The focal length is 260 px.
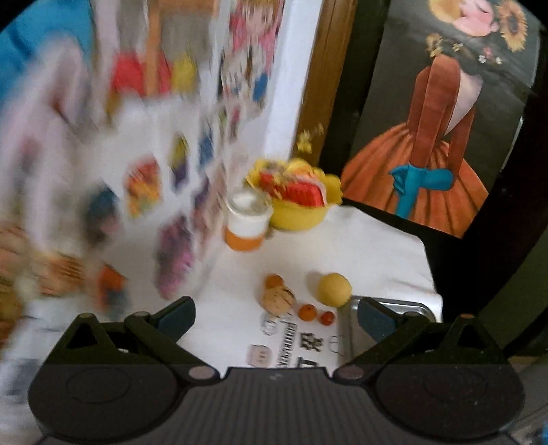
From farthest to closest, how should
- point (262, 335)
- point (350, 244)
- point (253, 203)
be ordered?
point (350, 244)
point (253, 203)
point (262, 335)

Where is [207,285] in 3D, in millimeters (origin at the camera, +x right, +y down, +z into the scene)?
(-115, 82, 411)

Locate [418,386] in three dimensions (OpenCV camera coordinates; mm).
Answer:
(34, 36, 46)

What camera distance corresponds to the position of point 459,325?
73 millimetres

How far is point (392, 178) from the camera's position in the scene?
812 mm

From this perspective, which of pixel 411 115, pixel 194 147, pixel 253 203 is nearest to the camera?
pixel 194 147

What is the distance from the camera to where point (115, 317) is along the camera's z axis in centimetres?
19.5

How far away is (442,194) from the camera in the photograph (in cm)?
78.9

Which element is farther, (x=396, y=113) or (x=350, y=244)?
(x=396, y=113)

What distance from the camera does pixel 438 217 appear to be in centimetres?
84.5

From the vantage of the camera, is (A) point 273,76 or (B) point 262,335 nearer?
(B) point 262,335

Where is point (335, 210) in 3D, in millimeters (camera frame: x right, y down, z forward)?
(158, -72, 666)

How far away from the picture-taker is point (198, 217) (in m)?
0.305

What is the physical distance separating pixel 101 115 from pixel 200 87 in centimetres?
13.4

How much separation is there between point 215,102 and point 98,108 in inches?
7.12

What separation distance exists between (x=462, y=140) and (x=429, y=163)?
0.157 metres

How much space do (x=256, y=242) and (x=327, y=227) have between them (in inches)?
7.95

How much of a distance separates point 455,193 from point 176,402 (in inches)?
40.14

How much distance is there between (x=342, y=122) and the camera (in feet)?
2.449

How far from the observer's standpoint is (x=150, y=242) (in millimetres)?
220

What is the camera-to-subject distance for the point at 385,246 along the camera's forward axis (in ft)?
1.936

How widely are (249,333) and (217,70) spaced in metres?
0.360

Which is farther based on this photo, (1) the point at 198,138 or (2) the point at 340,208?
(2) the point at 340,208
